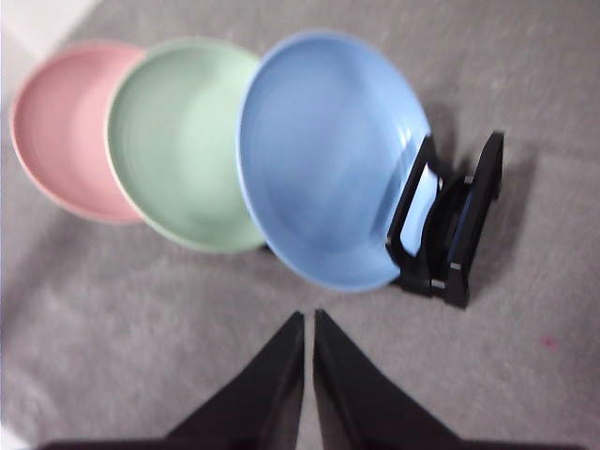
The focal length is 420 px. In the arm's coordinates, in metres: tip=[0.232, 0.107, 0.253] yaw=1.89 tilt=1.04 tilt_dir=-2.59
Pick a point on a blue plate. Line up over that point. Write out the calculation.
Blue plate: pixel (334, 127)
Where the gripper would land: (427, 445)
Offset right in the picture ≈ -0.026 m
Offset up in the picture ≈ 0.228 m
Picture right, in the arm's axes = (cos(yaw), sin(yaw)) = (cos(1.89), sin(1.89)) = (-0.314, 0.949)
Picture up, in the arm's axes = (-sin(yaw), cos(yaw)) = (-0.949, -0.314)
Move = offset right × picture right + offset up × picture up = -0.026 × (-0.314, 0.949) + 0.228 × (-0.949, -0.314) = (-0.208, -0.096) m
New position = tip + move = (0.232, 0.107) + (-0.208, -0.096) = (0.024, 0.011) m
Distance to move = √((-0.208)² + (-0.096)²) = 0.229 m
Already lined up (within 0.02 m)? 0.229 ≥ 0.02, so no
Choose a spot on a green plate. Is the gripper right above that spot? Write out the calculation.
Green plate: pixel (173, 112)
Where the gripper would land: (427, 445)
Offset right in the picture ≈ -0.166 m
Offset up in the picture ≈ 0.261 m
Picture right, in the arm's axes = (cos(yaw), sin(yaw)) = (cos(1.89), sin(1.89)) = (-0.314, 0.949)
Picture up, in the arm's axes = (-sin(yaw), cos(yaw)) = (-0.949, -0.314)
Move = offset right × picture right + offset up × picture up = -0.166 × (-0.314, 0.949) + 0.261 × (-0.949, -0.314) = (-0.196, -0.239) m
New position = tip + move = (0.232, 0.107) + (-0.196, -0.239) = (0.036, -0.132) m
Distance to move = √((-0.196)² + (-0.239)²) = 0.309 m
Lined up (within 0.02 m)? 0.309 ≥ 0.02, so no
